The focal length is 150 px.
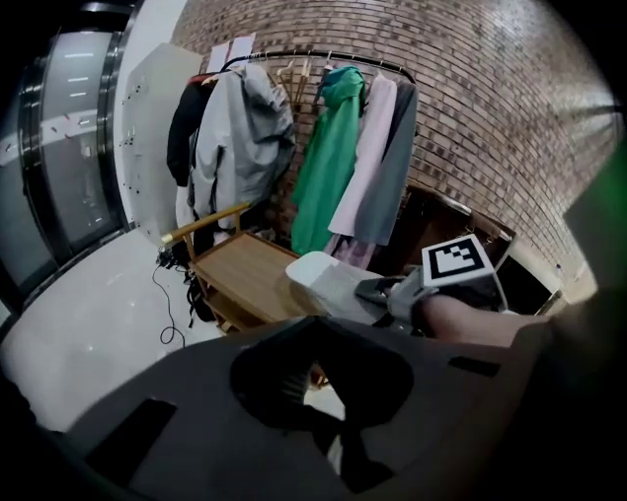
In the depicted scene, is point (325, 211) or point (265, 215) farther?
point (265, 215)

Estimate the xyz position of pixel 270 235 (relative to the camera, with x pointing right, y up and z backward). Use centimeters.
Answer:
(-30.8, 10.8, -102.7)

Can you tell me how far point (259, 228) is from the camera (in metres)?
1.066

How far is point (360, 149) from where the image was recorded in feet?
1.250

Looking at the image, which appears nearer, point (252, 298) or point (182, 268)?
point (252, 298)

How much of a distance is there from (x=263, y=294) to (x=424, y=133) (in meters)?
1.078

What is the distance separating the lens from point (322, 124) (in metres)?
0.580

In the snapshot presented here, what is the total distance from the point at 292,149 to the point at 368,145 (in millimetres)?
579

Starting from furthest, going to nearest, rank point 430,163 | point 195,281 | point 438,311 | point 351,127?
point 195,281
point 430,163
point 351,127
point 438,311

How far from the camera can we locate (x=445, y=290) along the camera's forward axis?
0.359 ft

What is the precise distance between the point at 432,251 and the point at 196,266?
0.615 m

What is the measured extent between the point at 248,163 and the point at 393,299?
765 millimetres

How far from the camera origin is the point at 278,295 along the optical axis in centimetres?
45.1

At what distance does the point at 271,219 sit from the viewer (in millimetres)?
1080

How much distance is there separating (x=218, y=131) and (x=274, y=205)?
633mm

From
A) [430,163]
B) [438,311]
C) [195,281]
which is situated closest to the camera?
[438,311]

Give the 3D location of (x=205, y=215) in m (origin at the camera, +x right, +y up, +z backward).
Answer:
(-0.527, 0.170, -0.627)

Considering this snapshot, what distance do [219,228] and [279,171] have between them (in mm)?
538

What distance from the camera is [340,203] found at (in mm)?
441

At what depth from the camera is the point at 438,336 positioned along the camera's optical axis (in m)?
0.100

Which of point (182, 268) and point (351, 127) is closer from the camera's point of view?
point (351, 127)

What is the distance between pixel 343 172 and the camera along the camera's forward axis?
1.368 feet

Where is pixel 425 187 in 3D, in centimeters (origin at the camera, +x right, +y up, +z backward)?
(64.4, 36.1, -70.1)
